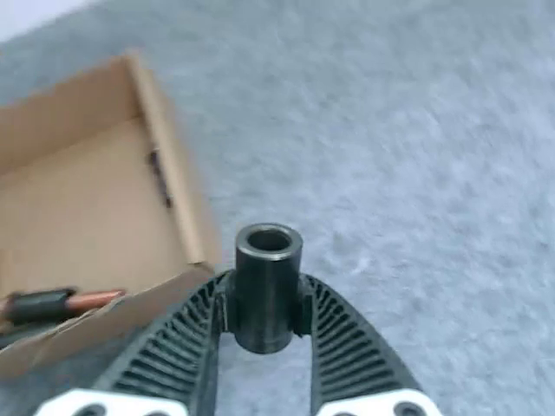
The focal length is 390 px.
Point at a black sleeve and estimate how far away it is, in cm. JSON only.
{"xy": [267, 273], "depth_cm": 10.4}
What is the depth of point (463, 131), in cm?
23.4
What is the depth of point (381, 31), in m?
0.277
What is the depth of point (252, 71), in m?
0.285
